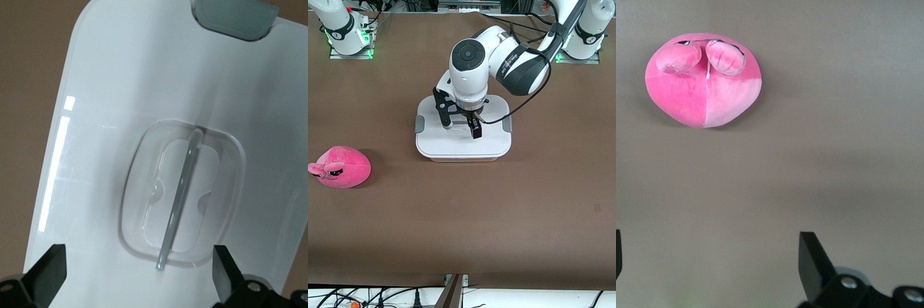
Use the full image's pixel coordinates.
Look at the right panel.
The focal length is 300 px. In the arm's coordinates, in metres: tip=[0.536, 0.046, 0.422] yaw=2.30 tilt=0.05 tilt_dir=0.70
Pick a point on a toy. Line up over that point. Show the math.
Toy: at (704, 80)
Spot straight below the gripper: (726, 125)
Error right in the picture ≈ -0.026 m
Error up in the picture ≈ 0.084 m
Picture right, in the arm's axes = (cos(yaw), sin(yaw)) = (cos(2.30), sin(2.30)) = (-0.666, 0.746)
Picture up, in the arm's axes = (-sin(yaw), cos(yaw)) = (-0.746, -0.666)
Move = error right × picture right + error up × picture up = -0.026 × (-0.666, 0.746) + 0.084 × (-0.746, -0.666) = (-0.045, -0.075) m
New position = tip + move = (0.536, 0.046) + (-0.045, -0.075) = (0.491, -0.029) m
Distance to move = √((-0.045)² + (-0.075)²) = 0.087 m
Lined up to begin with (within 0.02 m)? 0.087 ≥ 0.02, so no
